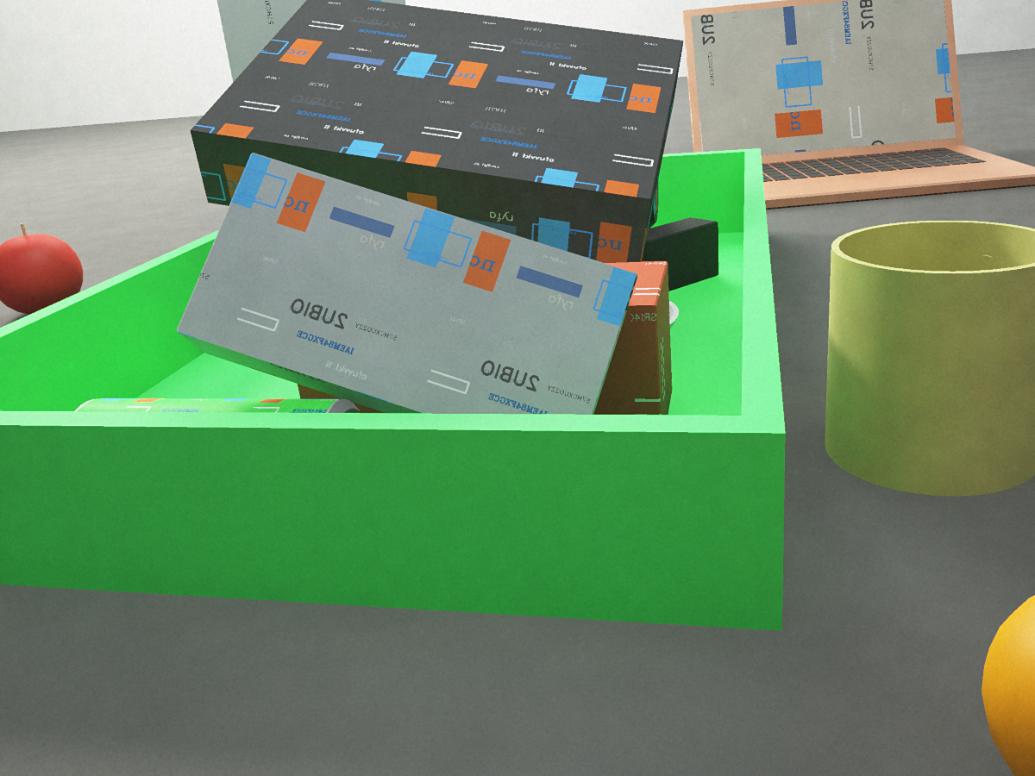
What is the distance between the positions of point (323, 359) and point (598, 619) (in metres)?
0.15

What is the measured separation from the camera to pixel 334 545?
34.9 cm

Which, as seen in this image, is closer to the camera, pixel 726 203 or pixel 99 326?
pixel 99 326

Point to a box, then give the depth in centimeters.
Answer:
[460,118], 61.0 centimeters

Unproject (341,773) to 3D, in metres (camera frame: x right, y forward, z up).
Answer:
(-0.053, 0.278, -0.115)

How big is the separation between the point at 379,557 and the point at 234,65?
673 millimetres

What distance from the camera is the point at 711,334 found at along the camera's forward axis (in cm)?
60.0

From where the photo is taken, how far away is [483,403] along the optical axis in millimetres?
383

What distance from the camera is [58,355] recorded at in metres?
0.52

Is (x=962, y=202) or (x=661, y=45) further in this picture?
(x=962, y=202)

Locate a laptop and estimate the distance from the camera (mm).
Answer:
(837,99), 1126 mm

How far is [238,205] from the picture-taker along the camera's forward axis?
0.40 meters

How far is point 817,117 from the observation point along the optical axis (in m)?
1.13

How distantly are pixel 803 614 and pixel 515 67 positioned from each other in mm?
465

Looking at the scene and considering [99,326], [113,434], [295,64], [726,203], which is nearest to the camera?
[113,434]

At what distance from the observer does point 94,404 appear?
43.0cm

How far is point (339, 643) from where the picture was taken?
0.34 m

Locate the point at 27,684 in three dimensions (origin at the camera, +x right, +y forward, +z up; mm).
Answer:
(-175, 332, -105)

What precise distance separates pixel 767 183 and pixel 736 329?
463 millimetres
